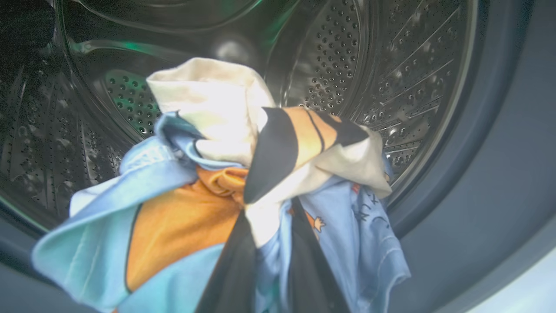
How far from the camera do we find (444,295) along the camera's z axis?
10.4cm

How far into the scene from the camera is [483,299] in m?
0.09

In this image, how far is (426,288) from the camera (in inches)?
4.41

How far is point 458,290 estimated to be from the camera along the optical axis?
0.10 meters

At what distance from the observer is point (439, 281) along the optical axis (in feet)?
0.35

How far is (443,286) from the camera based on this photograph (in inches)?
4.17

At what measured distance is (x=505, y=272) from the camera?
8.5cm

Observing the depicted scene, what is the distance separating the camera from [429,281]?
112mm
